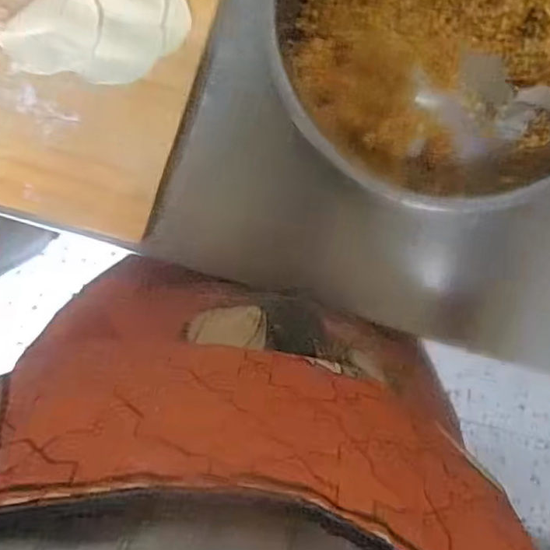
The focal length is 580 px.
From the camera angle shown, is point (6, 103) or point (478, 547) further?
point (6, 103)

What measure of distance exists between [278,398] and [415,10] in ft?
1.02

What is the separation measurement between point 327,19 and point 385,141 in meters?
0.11

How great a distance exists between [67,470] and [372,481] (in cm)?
10.0

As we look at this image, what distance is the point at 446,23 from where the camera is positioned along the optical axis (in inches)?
16.18

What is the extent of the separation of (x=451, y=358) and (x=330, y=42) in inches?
44.88

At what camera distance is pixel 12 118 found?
473 millimetres

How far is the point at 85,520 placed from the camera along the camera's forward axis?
0.19 metres

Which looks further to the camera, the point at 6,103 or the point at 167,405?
the point at 6,103

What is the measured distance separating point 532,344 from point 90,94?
1.25 meters

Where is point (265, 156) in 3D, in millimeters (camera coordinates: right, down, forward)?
(-8, -137, 656)

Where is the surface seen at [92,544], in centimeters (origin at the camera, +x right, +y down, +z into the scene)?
(-5.0, 7.4, 18.5)

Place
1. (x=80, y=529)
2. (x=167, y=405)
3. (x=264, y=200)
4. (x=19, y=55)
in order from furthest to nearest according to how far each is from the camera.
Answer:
(x=264, y=200)
(x=19, y=55)
(x=167, y=405)
(x=80, y=529)

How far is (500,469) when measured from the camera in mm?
1403

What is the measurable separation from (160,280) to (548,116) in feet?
1.14

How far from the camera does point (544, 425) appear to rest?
140.1cm

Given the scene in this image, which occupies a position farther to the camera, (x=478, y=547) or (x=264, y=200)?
(x=264, y=200)

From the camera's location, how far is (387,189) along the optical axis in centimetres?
44.1

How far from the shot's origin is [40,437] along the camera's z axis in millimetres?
216

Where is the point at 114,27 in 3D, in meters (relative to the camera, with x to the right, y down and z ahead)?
(-0.125, -0.198, 0.457)

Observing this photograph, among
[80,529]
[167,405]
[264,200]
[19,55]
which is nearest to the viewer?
[80,529]

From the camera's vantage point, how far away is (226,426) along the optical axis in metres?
0.22

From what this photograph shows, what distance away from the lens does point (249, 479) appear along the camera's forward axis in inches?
7.66
